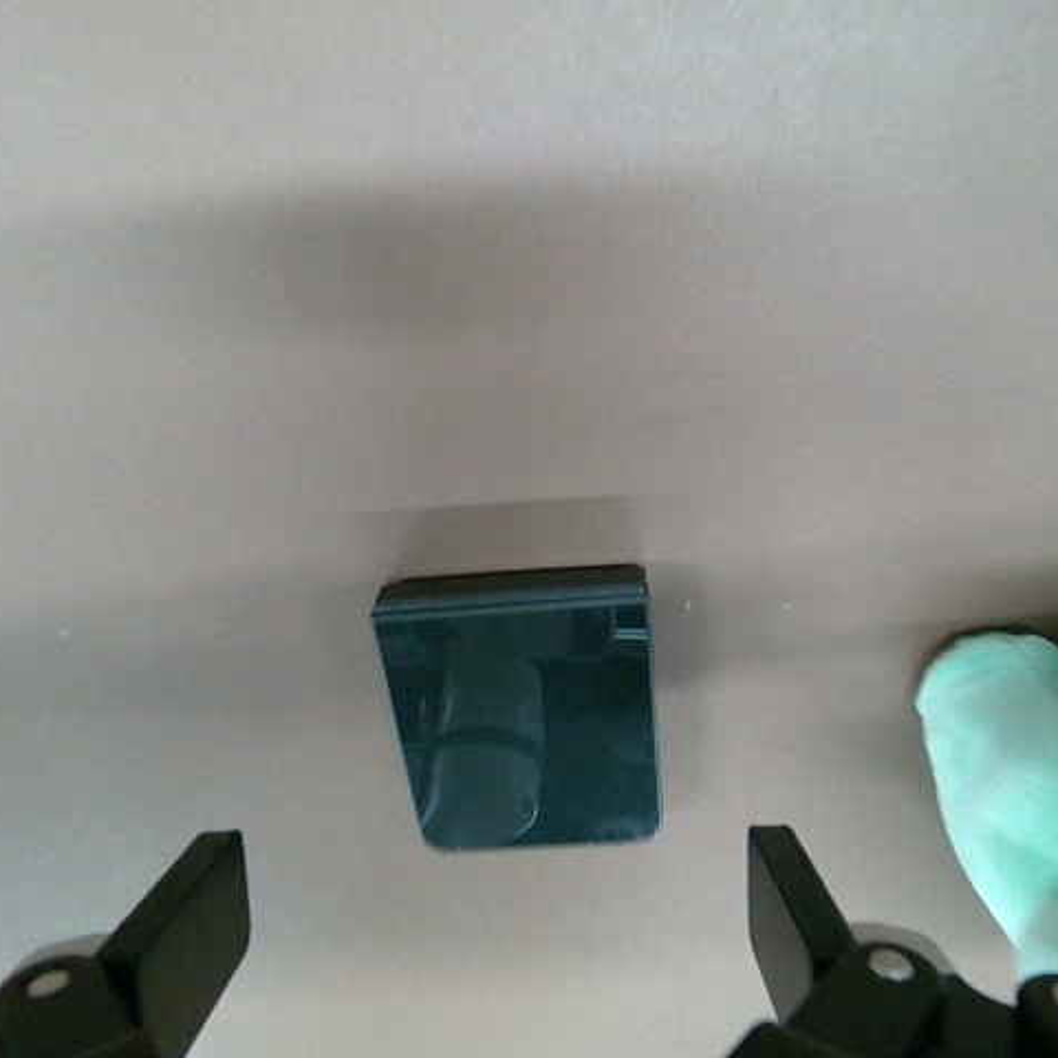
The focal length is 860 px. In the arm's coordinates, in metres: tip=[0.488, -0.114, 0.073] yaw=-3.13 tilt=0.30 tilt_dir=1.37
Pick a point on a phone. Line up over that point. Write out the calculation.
Phone: pixel (516, 704)
Where the gripper would land: (526, 656)
Error right in the image: about -0.003 m
Error up in the image: about -0.015 m
Image right, in the arm's axes = (cos(yaw), sin(yaw)) = (cos(-3.13), sin(-3.13)) = (-1.000, -0.012)
Image up, in the arm's axes = (-sin(yaw), cos(yaw)) = (0.012, -1.000)
Move = error right * image right + error up * image up = -0.003 * (-1.000, -0.012) + (-0.015) * (0.012, -1.000) = (0.003, 0.015) m
Target = tip + move = (0.488, -0.114) + (0.003, 0.015) = (0.491, -0.099) m
Length of the move = sqrt(0.003^2 + 0.015^2) = 0.015 m
Lined up to begin with (within 0.02 m)? 0.015 < 0.02, so yes
